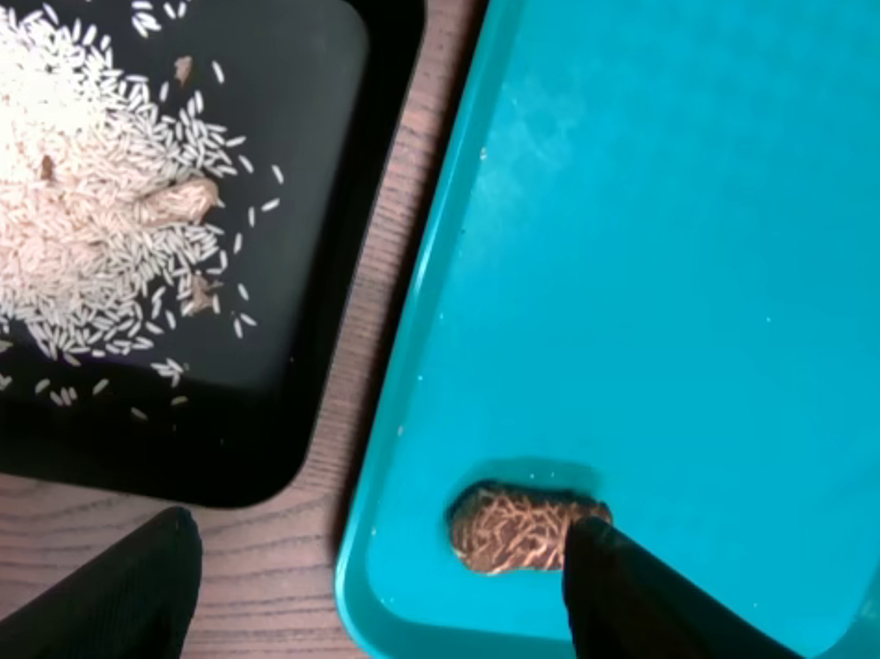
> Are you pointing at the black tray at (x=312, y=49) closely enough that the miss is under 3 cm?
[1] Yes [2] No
2
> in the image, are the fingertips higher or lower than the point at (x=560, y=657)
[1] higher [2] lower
1
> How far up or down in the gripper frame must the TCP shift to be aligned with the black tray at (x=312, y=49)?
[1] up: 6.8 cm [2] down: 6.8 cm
1
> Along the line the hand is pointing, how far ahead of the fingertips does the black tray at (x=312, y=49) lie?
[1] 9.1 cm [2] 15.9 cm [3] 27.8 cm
2
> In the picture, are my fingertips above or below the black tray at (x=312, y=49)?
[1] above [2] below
2
